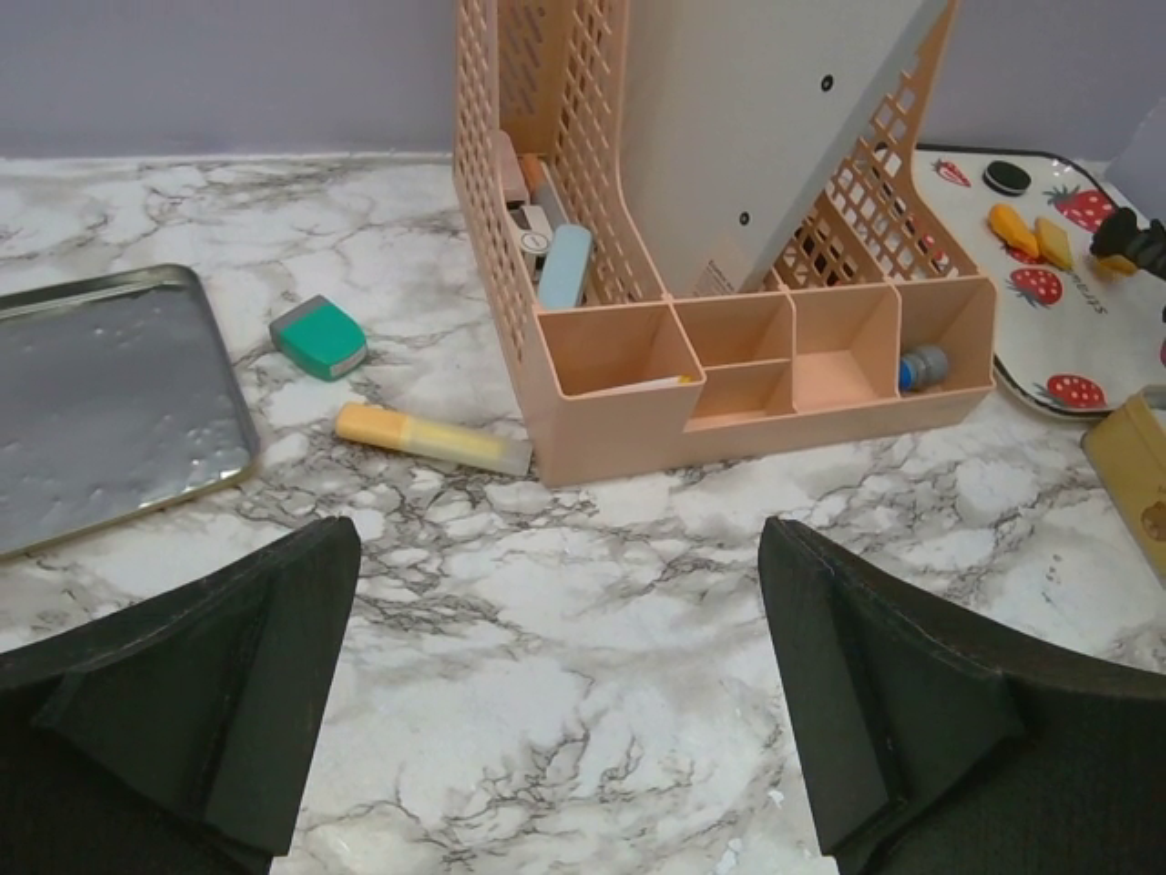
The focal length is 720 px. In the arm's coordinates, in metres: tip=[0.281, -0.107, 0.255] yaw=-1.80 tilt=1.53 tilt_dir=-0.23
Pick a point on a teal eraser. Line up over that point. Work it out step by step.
Teal eraser: at (565, 268)
Where the gripper would land: (494, 794)
Error right in the image ~ 0.020 m
Error up in the image ~ 0.315 m
Image right, in the arm's axes = (cos(yaw), sin(yaw)) = (cos(-1.80), sin(-1.80)) = (-0.227, -0.974)
Image up, in the arm's axes = (-sin(yaw), cos(yaw)) = (0.974, -0.227)
Move = error right * image right + error up * image up = 0.020 * (-0.227, -0.974) + 0.315 * (0.974, -0.227) = (0.302, -0.091) m
Goal = tip + move = (0.281, -0.107) + (0.302, -0.091) = (0.583, -0.198) m
Distance to move = sqrt(0.302**2 + (-0.091)**2) = 0.315 m
Lined up already (within 0.02 m)? 0.315 >= 0.02, so no
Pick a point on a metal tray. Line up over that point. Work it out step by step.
Metal tray: at (122, 409)
Where the gripper would land: (494, 794)
Error right in the image ~ -0.238 m
Error up in the image ~ 0.200 m
Image right, in the arm's axes = (cos(yaw), sin(yaw)) = (cos(-1.80), sin(-1.80)) = (-0.227, -0.974)
Image up, in the arm's axes = (-sin(yaw), cos(yaw)) = (0.974, -0.227)
Move = error right * image right + error up * image up = -0.238 * (-0.227, -0.974) + 0.200 * (0.974, -0.227) = (0.249, 0.186) m
Goal = tip + move = (0.281, -0.107) + (0.249, 0.186) = (0.530, 0.079) m
Distance to move = sqrt(0.249**2 + 0.186**2) = 0.311 m
Lined up already (within 0.02 m)? 0.311 >= 0.02, so no
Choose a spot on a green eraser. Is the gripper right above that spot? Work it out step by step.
Green eraser: at (317, 336)
Where the gripper would land: (494, 794)
Error right in the image ~ -0.136 m
Error up in the image ~ 0.260 m
Image right, in the arm's axes = (cos(yaw), sin(yaw)) = (cos(-1.80), sin(-1.80)) = (-0.227, -0.974)
Image up, in the arm's axes = (-sin(yaw), cos(yaw)) = (0.974, -0.227)
Move = error right * image right + error up * image up = -0.136 * (-0.227, -0.974) + 0.260 * (0.974, -0.227) = (0.284, 0.073) m
Goal = tip + move = (0.281, -0.107) + (0.284, 0.073) = (0.565, -0.034) m
Distance to move = sqrt(0.284**2 + 0.073**2) = 0.293 m
Lined up (within 0.02 m)? 0.293 >= 0.02, so no
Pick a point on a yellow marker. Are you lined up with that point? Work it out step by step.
Yellow marker: at (374, 427)
Where the gripper would land: (494, 794)
Error right in the image ~ -0.088 m
Error up in the image ~ 0.194 m
Image right, in the arm's axes = (cos(yaw), sin(yaw)) = (cos(-1.80), sin(-1.80)) = (-0.227, -0.974)
Image up, in the arm's axes = (-sin(yaw), cos(yaw)) = (0.974, -0.227)
Move = error right * image right + error up * image up = -0.088 * (-0.227, -0.974) + 0.194 * (0.974, -0.227) = (0.209, 0.042) m
Goal = tip + move = (0.281, -0.107) + (0.209, 0.042) = (0.490, -0.065) m
Distance to move = sqrt(0.209**2 + 0.042**2) = 0.213 m
Lined up (within 0.02 m)? 0.213 >= 0.02, so no
